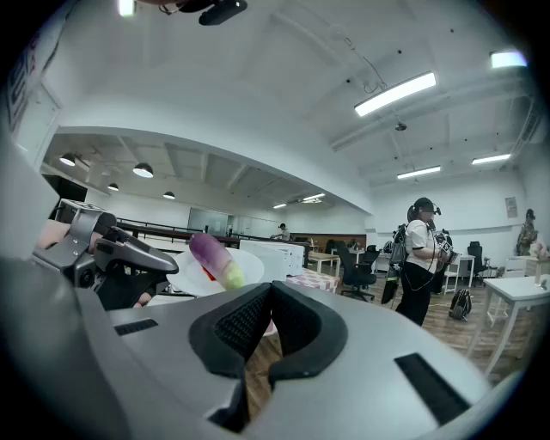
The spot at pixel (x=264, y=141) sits 195 cm from the camera.
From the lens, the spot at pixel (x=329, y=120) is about 233 cm away.
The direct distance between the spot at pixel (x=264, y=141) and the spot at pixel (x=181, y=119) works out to 129 cm.
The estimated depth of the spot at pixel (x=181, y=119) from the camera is 123 cm.
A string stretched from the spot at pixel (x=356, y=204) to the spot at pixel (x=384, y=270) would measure 235 cm.
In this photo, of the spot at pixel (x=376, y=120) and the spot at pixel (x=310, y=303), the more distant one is the spot at pixel (x=376, y=120).
